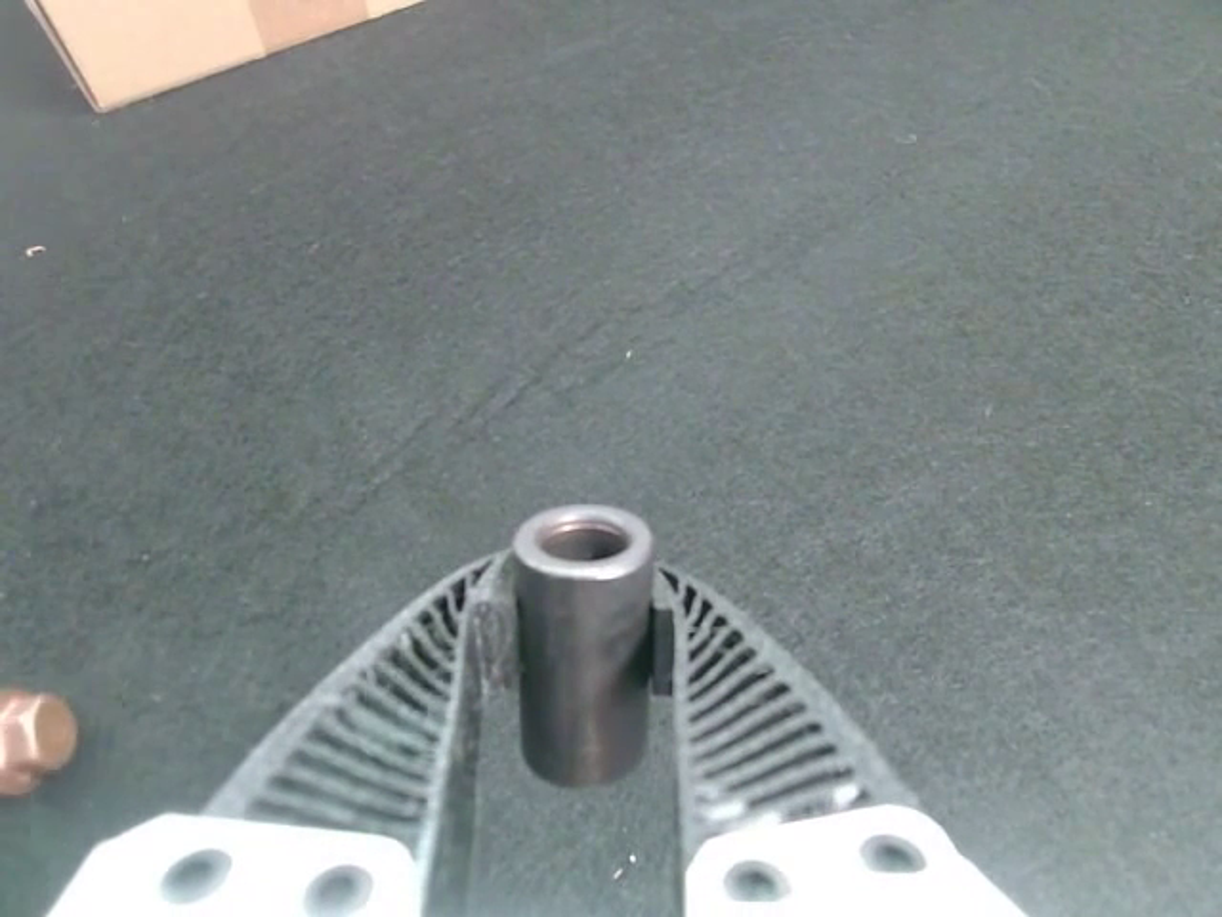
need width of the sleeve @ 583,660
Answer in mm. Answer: 18 millimeters, roughly.
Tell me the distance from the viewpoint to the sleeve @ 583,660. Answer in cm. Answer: About 11.8 centimeters.
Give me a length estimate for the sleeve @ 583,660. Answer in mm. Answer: Looks like 41 millimeters.
